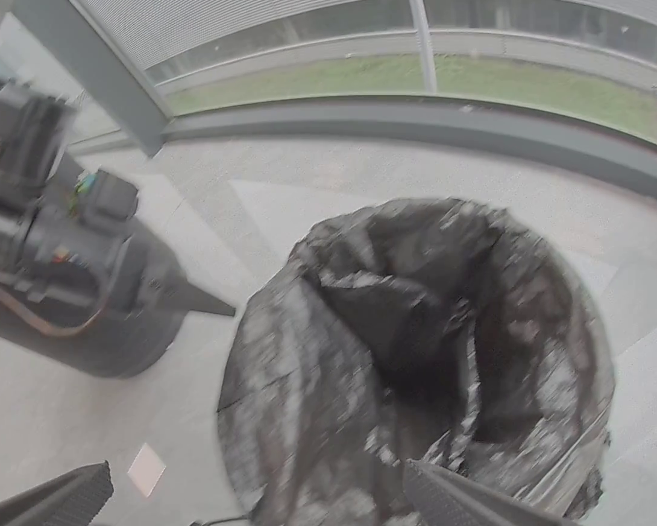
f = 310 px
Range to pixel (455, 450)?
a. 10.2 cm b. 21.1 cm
b
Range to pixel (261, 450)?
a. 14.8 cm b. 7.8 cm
a
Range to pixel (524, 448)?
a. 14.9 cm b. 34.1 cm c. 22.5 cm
a
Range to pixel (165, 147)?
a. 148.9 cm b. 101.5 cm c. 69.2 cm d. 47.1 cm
b
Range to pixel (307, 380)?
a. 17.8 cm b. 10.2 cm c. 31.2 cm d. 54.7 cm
a
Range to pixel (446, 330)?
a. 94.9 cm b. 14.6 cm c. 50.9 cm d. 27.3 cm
d
